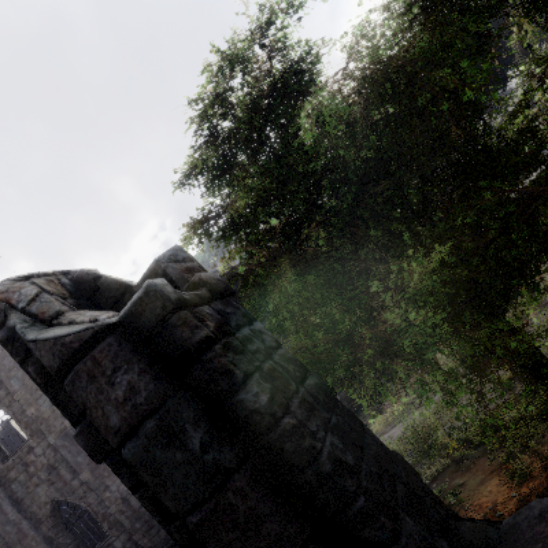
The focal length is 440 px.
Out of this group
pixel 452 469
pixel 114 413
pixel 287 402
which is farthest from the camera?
pixel 452 469

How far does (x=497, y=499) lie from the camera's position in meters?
7.20

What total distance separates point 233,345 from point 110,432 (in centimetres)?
103

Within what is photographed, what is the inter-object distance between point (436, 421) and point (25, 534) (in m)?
19.2

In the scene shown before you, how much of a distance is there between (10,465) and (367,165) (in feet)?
72.4

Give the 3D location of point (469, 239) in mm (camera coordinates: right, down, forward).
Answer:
(1597, -277, 3889)

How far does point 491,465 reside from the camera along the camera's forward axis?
8.13 meters

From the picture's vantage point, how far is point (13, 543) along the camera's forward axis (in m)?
18.4

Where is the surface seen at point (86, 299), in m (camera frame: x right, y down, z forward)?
(-1.90, 0.26, 4.24)

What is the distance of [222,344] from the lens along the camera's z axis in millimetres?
3043

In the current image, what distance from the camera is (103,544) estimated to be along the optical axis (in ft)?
61.2

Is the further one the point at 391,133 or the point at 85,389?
the point at 391,133

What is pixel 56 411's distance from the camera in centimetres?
1931

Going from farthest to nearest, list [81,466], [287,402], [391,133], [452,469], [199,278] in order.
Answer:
[81,466] > [452,469] > [391,133] > [199,278] > [287,402]

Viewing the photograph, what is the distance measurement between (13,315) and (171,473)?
5.60 feet

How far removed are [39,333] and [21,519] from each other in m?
21.6

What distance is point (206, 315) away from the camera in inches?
128

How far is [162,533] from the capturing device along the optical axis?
18.4m

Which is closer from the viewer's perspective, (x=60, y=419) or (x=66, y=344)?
(x=66, y=344)

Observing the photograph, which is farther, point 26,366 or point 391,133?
point 391,133

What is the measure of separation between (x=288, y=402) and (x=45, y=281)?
2.55 metres

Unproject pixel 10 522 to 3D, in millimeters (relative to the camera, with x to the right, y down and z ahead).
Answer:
(-12276, 11593, 18488)

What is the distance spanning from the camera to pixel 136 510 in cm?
1856
